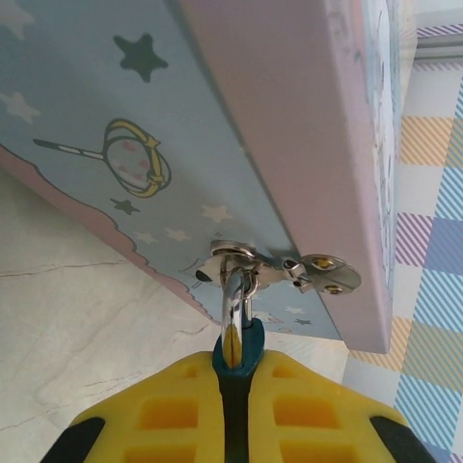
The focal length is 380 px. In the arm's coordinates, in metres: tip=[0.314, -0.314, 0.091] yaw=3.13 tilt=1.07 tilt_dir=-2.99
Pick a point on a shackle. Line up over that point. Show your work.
Shackle: at (232, 294)
Spot straight below the gripper: (50, 308)
Error right in the image ≈ -0.002 m
Error up in the image ≈ 0.024 m
Image right, in the arm's axes = (cos(yaw), sin(yaw)) = (cos(3.13), sin(3.13)) = (-1.000, 0.012)
Image up, in the arm's axes = (-sin(yaw), cos(yaw)) = (-0.012, -1.000)
Move = error right × image right + error up × image up = -0.002 × (-1.000, 0.012) + 0.024 × (-0.012, -1.000) = (0.002, -0.024) m
New position = tip + move = (0.314, -0.314) + (0.002, -0.024) = (0.316, -0.338) m
Distance to move = √(0.002² + (-0.024)²) = 0.024 m
Lined up to begin with (within 0.02 m)? 0.024 ≥ 0.02, so no
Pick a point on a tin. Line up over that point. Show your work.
Tin: at (103, 106)
Spot straight below the gripper: (50, 308)
Error right in the image ≈ -0.025 m (measured parallel to the ground, though from here the point appears right of the landing spot)
Error up in the image ≈ 0.063 m
Image right, in the arm's axes = (cos(yaw), sin(yaw)) = (cos(3.13), sin(3.13)) = (-1.000, 0.012)
Image up, in the arm's axes = (-sin(yaw), cos(yaw)) = (-0.012, -1.000)
Move = error right × image right + error up × image up = -0.025 × (-1.000, 0.012) + 0.063 × (-0.012, -1.000) = (0.024, -0.063) m
New position = tip + move = (0.314, -0.314) + (0.024, -0.063) = (0.338, -0.377) m
Distance to move = √(0.024² + (-0.063)²) = 0.067 m
Lined up to begin with (within 0.02 m)? 0.067 ≥ 0.02, so no
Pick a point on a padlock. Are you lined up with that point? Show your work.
Padlock: at (239, 338)
Spot straight below the gripper: (50, 308)
Error right in the image ≈ -0.006 m (measured parallel to the ground, though from here the point appears right of the landing spot)
Error up in the image ≈ 0.016 m (measured parallel to the ground, though from here the point appears below the landing spot)
Image right, in the arm's axes = (cos(yaw), sin(yaw)) = (cos(3.13), sin(3.13)) = (-1.000, 0.012)
Image up, in the arm's axes = (-sin(yaw), cos(yaw)) = (-0.012, -1.000)
Move = error right × image right + error up × image up = -0.006 × (-1.000, 0.012) + 0.016 × (-0.012, -1.000) = (0.006, -0.016) m
New position = tip + move = (0.314, -0.314) + (0.006, -0.016) = (0.320, -0.330) m
Distance to move = √(0.006² + (-0.016)²) = 0.017 m
Lined up (within 0.02 m)? 0.017 < 0.02, so yes
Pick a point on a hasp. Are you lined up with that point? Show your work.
Hasp: at (302, 270)
Spot straight below the gripper: (50, 308)
Error right in the image ≈ 0.011 m
Error up in the image ≈ 0.026 m
Image right, in the arm's axes = (cos(yaw), sin(yaw)) = (cos(3.13), sin(3.13)) = (-1.000, 0.012)
Image up, in the arm's axes = (-sin(yaw), cos(yaw)) = (-0.012, -1.000)
Move = error right × image right + error up × image up = 0.011 × (-1.000, 0.012) + 0.026 × (-0.012, -1.000) = (-0.011, -0.026) m
New position = tip + move = (0.314, -0.314) + (-0.011, -0.026) = (0.303, -0.340) m
Distance to move = √((-0.011)² + (-0.026)²) = 0.028 m
Lined up (within 0.02 m)? 0.028 ≥ 0.02, so no
